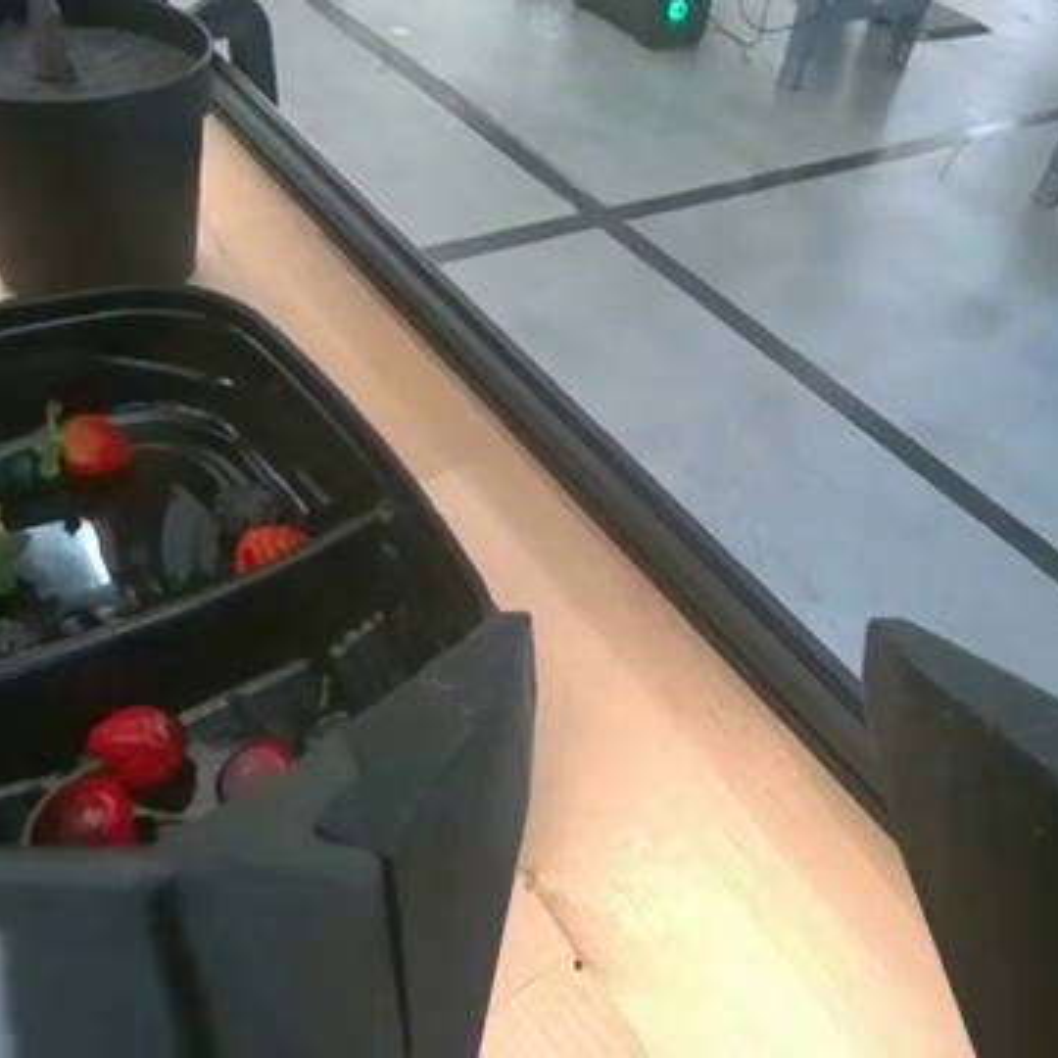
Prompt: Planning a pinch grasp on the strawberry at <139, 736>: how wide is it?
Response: Something like 24 mm.

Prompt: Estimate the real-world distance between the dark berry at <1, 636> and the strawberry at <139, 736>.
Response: About 57 mm, straight-line.

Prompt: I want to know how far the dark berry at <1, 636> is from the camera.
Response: Roughly 270 mm.

